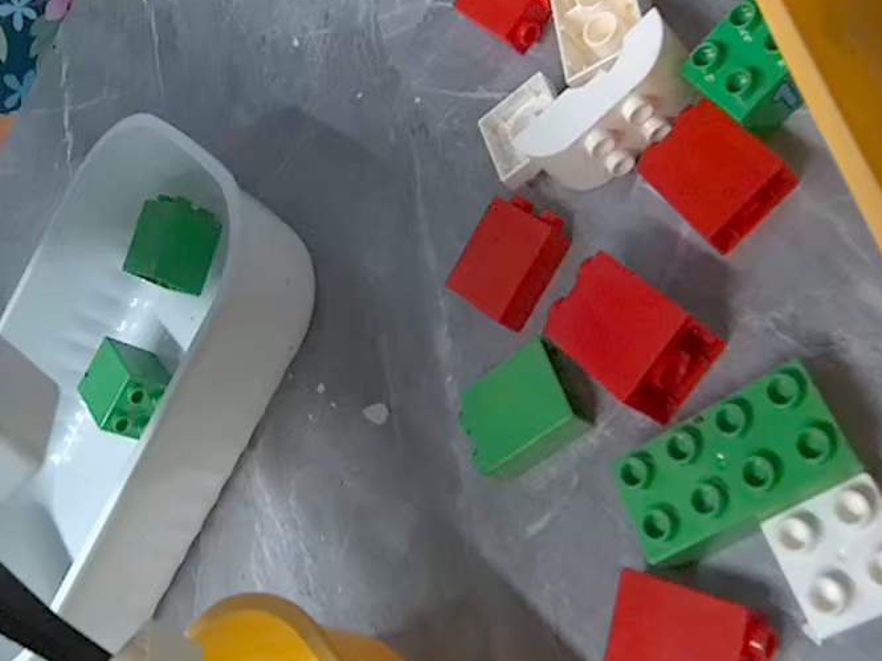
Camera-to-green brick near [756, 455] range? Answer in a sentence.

Relative to the camera, the green brick near [756, 455] sits at a depth of 24.8 cm.

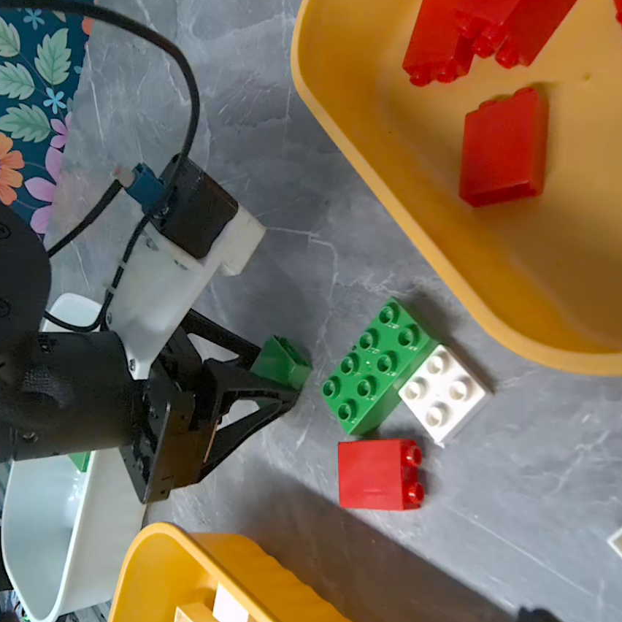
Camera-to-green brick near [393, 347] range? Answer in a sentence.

Relative to the camera, the green brick near [393, 347] sits at a depth of 24.4 cm.

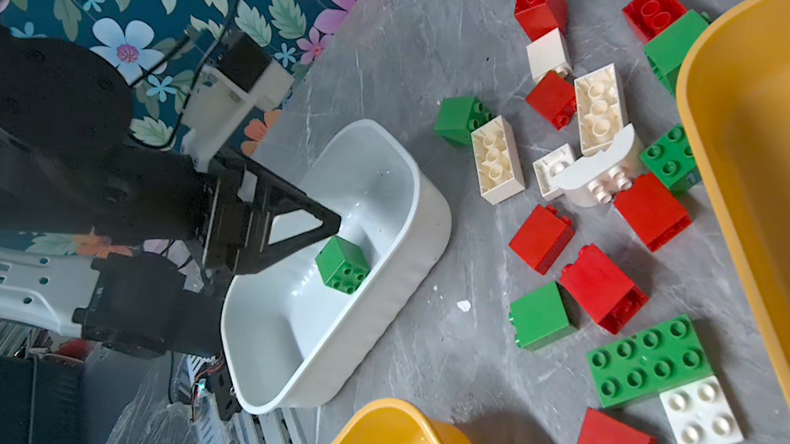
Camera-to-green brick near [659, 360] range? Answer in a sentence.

Relative to the camera, the green brick near [659, 360] sits at a depth of 26.0 cm.

